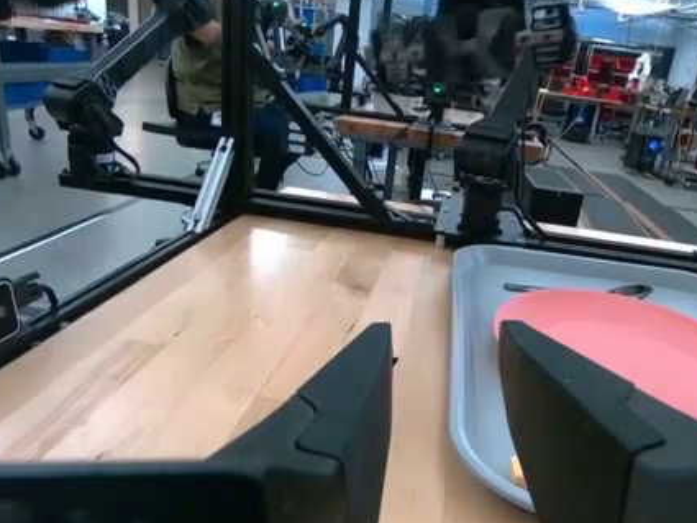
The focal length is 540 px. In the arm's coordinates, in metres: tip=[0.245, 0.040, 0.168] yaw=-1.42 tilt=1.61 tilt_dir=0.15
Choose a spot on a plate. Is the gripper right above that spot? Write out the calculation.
Plate: at (643, 358)
Spot straight below the gripper: below the image
Gap right in the image ≈ 0.231 m
Gap up in the image ≈ 0.341 m
Image right, in the arm's axes = (cos(yaw), sin(yaw)) = (cos(-1.42), sin(-1.42)) = (0.150, -0.989)
Image up, in the arm's axes = (-sin(yaw), cos(yaw)) = (0.989, 0.150)
Move = gap right × image right + gap up × image up = 0.231 × (0.150, -0.989) + 0.341 × (0.989, 0.150) = (0.372, -0.177) m
Goal = tip + move = (0.245, 0.040) + (0.372, -0.177) = (0.617, -0.137) m
Length of the move = √(0.372² + (-0.177)²) = 0.412 m
Lined up (within 0.02 m)? 0.412 ≥ 0.02, so no
